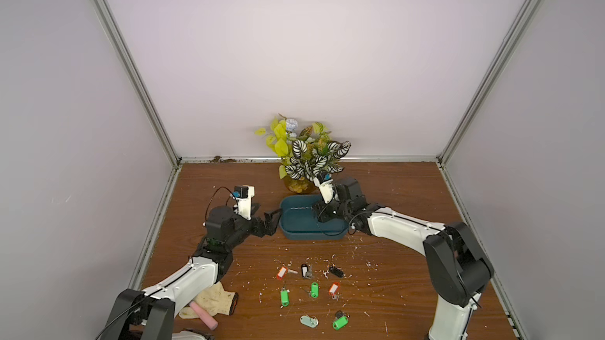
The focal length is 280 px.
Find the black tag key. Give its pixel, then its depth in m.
(305, 273), 0.909 m
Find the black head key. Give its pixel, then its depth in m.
(335, 271), 0.913 m
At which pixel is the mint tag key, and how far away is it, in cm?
(306, 320), 82.0 cm
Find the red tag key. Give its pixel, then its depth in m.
(333, 290), 0.873 m
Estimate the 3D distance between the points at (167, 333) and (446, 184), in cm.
115.1
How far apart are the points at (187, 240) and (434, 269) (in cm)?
80.0
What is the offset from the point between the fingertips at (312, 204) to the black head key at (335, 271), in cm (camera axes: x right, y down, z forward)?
6.9, 21.4, -3.7
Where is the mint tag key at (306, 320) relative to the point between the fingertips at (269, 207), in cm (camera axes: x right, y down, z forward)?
10.9, 32.5, -3.7
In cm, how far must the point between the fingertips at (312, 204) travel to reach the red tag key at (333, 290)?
28.0
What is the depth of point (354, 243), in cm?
98.6
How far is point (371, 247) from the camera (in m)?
0.977
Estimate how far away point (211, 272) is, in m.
0.616
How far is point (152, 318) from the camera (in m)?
0.435
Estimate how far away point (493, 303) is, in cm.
86.9
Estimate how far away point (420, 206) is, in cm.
108.8
